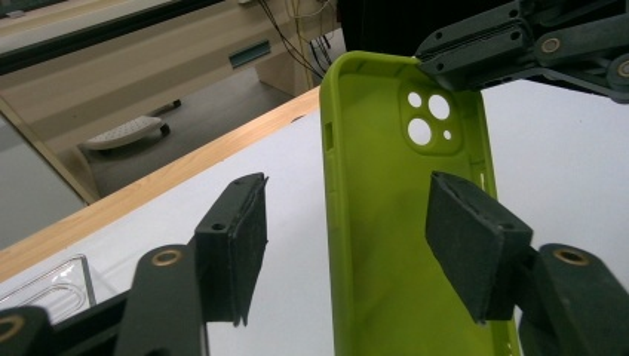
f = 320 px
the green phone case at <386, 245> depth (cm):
12.6
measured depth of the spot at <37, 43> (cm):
80.5
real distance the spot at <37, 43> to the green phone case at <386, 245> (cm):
105.9
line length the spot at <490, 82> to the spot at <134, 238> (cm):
36.6
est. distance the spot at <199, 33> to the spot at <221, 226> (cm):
145.4
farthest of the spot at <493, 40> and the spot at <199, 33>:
spot at <199, 33>
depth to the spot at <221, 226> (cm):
7.3
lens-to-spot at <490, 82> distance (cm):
12.8
